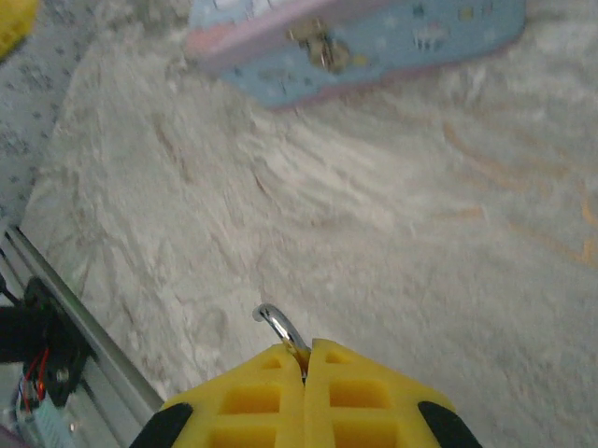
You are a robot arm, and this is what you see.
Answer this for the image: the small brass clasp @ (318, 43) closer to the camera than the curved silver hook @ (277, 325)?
no

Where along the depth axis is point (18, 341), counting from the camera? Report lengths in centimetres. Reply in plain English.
Somewhere near 37.1 cm.

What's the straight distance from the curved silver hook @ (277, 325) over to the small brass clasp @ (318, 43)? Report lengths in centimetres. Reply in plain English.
About 14.7 cm.

